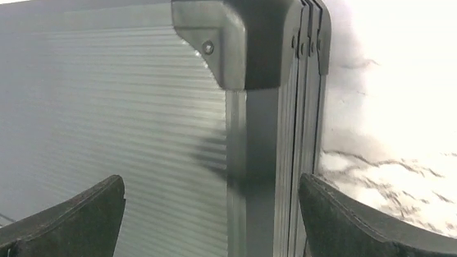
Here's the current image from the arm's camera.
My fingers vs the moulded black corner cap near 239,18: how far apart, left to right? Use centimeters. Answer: 1.2cm right, roughly.
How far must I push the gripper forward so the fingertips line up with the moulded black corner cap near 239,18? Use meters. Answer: 0.042m or so.
